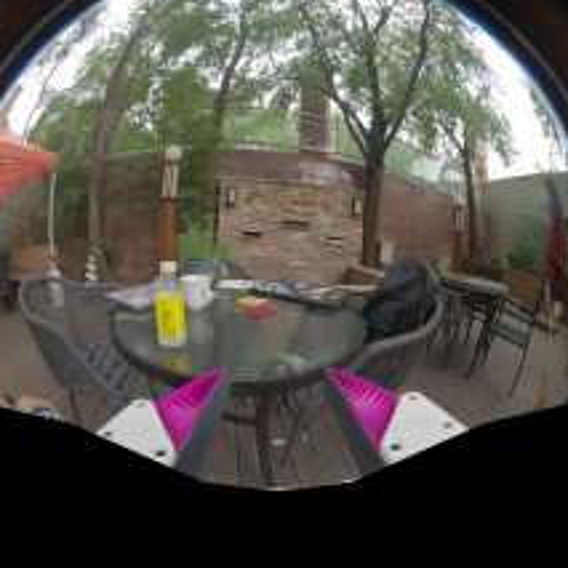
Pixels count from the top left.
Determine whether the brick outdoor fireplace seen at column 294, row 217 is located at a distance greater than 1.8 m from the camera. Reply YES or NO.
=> YES.
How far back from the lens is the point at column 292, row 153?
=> 3.66 m.
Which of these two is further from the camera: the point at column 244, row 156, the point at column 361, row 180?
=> The point at column 361, row 180.
